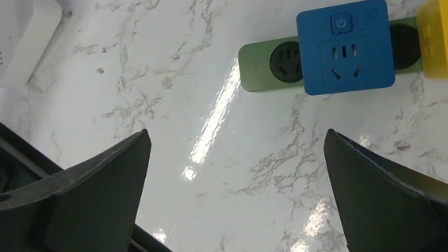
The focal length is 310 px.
<question>To correct an aim that landed on the blue cube plug @ (345, 40) when the white plastic power strip @ (24, 16) was the target, which way in the image should it move, right or left?</question>
<answer>Left.</answer>
<question>If the photo were flipped horizontally, which side would the blue cube plug @ (345, 40) be on, right or left?</question>
<answer>Left.</answer>
<question>If the white plastic power strip @ (24, 16) slid sideways at a constant speed, which way, right or left, would get it out of the photo later?</question>
<answer>Right.</answer>
<question>Advising a photographer using on-camera flash on two matching objects: which risks being underexposed, the blue cube plug @ (345, 40) or the white plastic power strip @ (24, 16)?</question>
<answer>The white plastic power strip.</answer>
